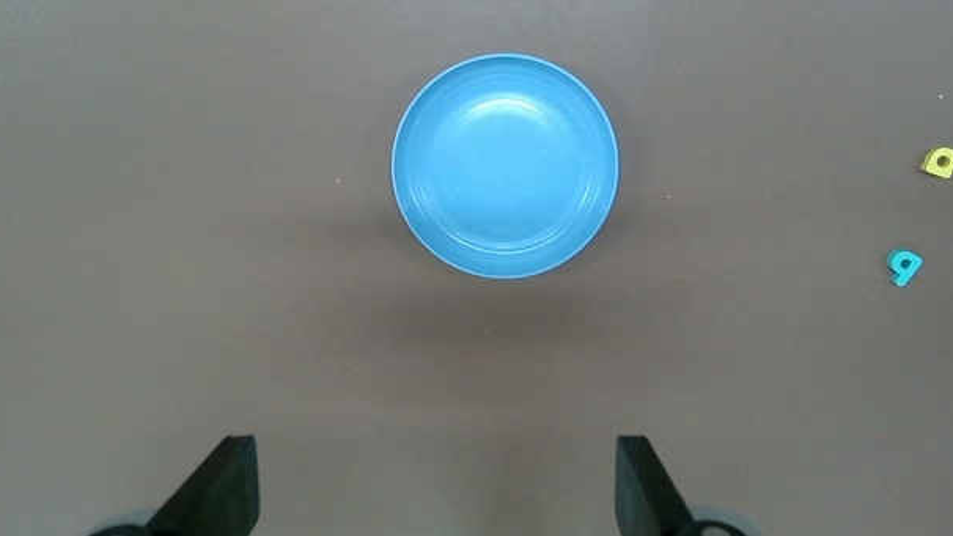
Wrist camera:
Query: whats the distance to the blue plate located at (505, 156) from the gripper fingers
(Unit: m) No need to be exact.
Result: 0.40 m
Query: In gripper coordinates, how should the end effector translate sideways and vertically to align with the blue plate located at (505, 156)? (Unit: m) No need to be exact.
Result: right 0.04 m, up 0.08 m
